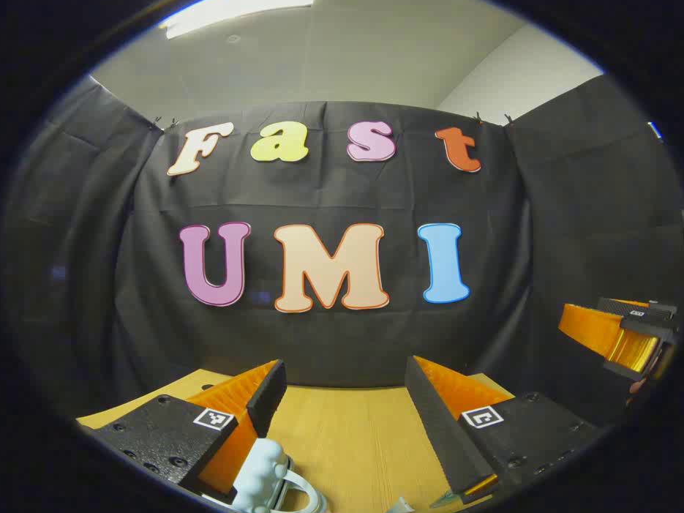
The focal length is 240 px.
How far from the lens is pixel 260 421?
7.9 cm

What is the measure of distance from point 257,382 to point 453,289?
701 millimetres

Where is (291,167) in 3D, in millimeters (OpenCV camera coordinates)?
(-170, -341, 724)

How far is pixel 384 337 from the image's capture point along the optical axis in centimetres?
66.7

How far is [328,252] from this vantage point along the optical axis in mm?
696

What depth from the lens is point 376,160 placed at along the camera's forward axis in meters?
0.743

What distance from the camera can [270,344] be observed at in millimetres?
667

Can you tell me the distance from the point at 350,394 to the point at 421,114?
1207mm

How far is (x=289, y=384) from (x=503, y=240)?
3.035ft

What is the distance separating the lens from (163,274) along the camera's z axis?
0.682m

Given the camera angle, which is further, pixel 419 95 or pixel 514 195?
pixel 419 95

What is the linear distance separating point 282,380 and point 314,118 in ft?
3.128

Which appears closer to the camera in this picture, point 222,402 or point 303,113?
point 222,402

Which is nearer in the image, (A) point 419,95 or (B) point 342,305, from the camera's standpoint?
(B) point 342,305

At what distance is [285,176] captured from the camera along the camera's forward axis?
2.361ft

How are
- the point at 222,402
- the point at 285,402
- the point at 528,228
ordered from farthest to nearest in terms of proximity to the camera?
the point at 528,228, the point at 285,402, the point at 222,402

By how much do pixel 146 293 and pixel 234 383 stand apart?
0.925 metres

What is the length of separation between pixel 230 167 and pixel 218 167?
5.6cm

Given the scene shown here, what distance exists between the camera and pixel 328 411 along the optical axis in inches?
19.86

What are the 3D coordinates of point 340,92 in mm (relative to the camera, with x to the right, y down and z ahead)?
(-19, -1677, 1620)

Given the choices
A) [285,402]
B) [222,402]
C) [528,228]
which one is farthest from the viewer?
[528,228]

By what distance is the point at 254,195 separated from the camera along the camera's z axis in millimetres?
709

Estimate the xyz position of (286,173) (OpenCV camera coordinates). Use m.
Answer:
(-0.185, -0.313, 0.721)
